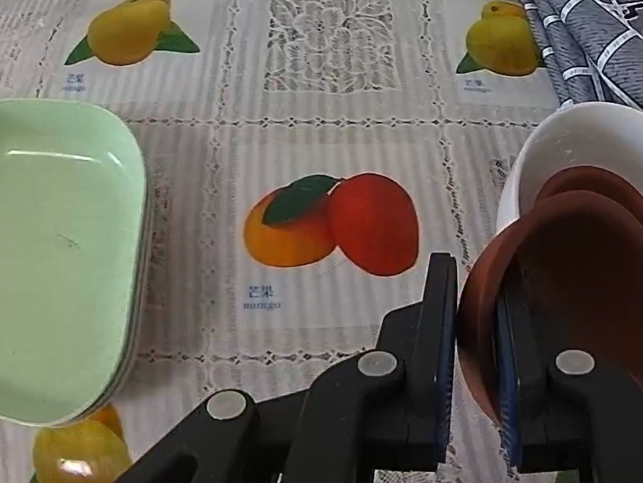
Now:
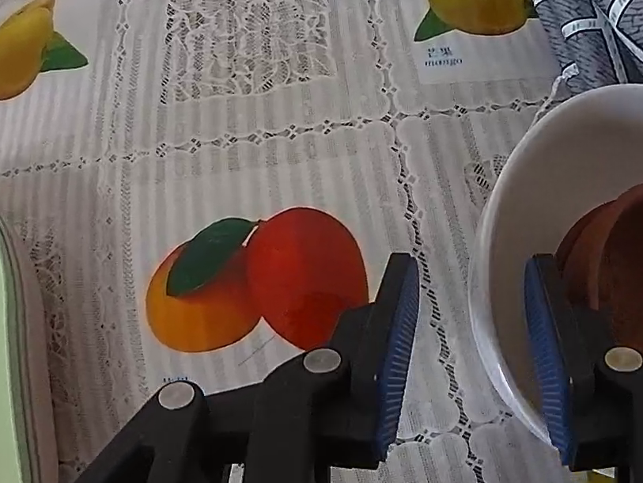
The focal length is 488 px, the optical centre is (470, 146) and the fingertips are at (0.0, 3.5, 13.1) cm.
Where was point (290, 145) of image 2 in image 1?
[366, 131]
